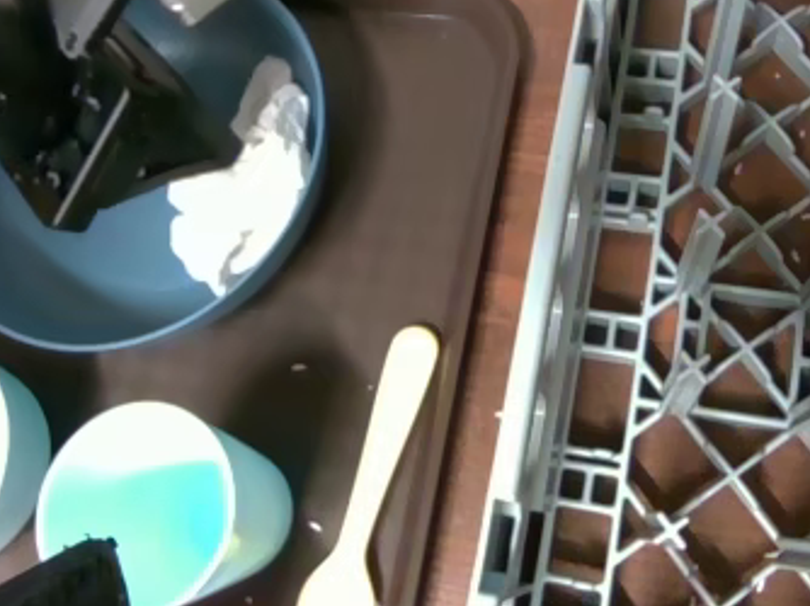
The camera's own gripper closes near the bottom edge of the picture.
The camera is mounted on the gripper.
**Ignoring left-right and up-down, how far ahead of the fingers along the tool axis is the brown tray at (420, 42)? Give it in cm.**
36.7 centimetres.

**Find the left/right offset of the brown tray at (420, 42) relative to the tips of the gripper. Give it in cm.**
Left: 4.3 centimetres.

